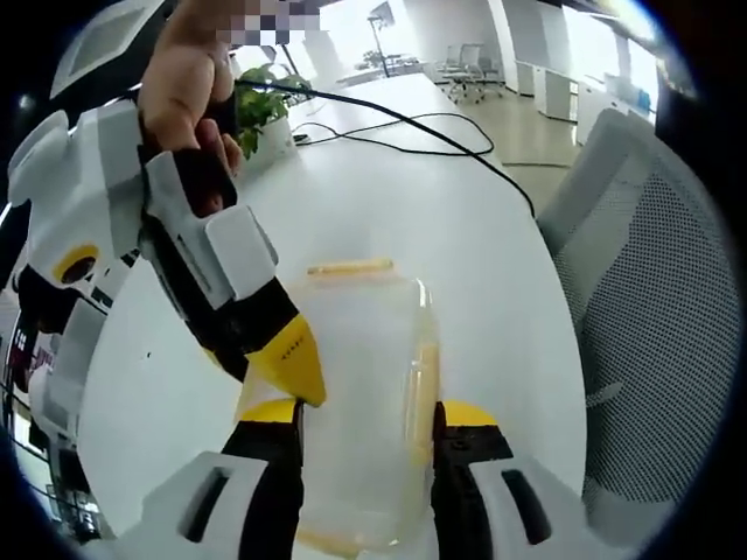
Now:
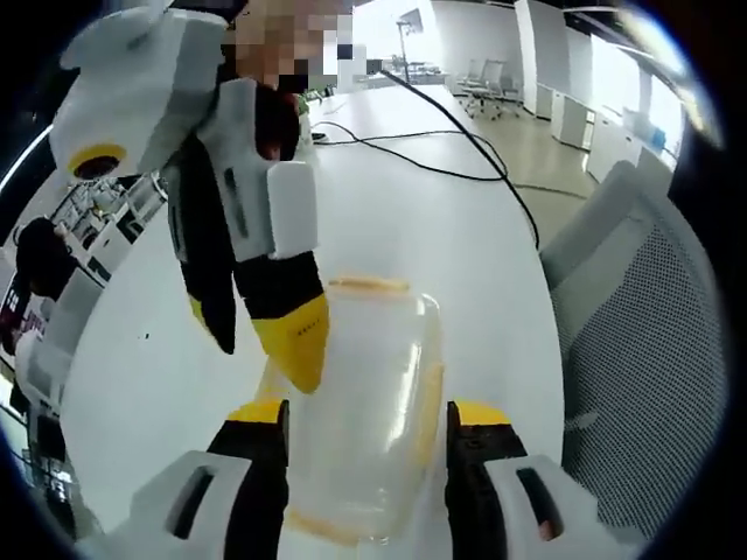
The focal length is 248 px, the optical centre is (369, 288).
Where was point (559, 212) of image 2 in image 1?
[553, 183]
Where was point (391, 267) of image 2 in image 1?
[380, 253]
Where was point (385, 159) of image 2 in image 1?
[368, 149]
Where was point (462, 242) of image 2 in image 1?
[452, 218]
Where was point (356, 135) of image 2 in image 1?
[337, 131]
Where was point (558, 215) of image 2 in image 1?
[554, 189]
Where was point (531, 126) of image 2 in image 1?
[516, 104]
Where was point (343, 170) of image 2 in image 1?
[326, 166]
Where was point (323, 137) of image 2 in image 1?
[305, 137]
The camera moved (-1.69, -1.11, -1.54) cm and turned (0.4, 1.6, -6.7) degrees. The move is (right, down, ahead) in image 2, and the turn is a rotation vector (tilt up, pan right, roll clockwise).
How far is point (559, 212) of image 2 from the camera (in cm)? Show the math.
Match in image 1: (553, 183)
Lens distortion: too large to triangulate
Depth by eye ≈ 141.6 cm
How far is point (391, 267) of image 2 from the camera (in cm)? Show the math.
Match in image 1: (380, 253)
Lens distortion: small
Without the rotation = (380, 253) rotated by (-0.4, -1.6, 6.7) degrees = (377, 256)
Disparity in x = 377 − 391 = -14 px
Pixels from centre = 377 − 369 = 8 px
Depth = (focal length × move right − pixels from centre × move ahead) / disparity = (248 × (-1.69) − 8 × (-1.54)) / (-14) = (-419.12 − (-12.32)) / (-14) = -406.8 / (-14) = 29.1 cm
